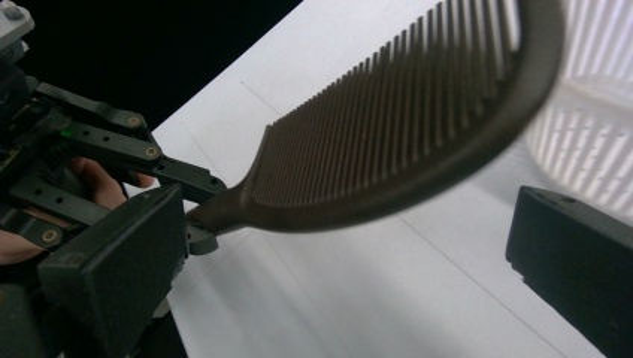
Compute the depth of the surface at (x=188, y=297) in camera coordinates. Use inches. 11.5 inches.
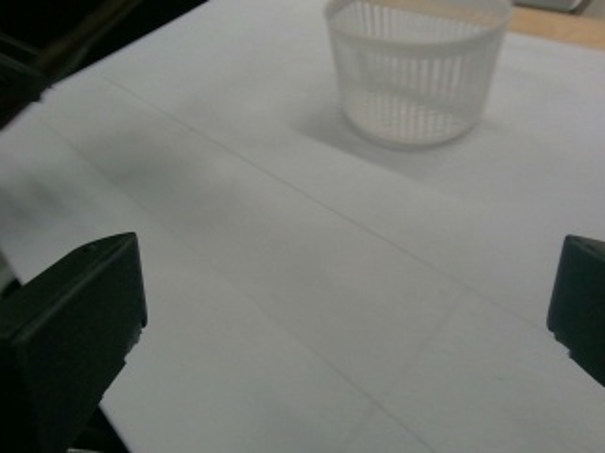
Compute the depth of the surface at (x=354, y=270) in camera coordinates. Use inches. 11.0 inches.
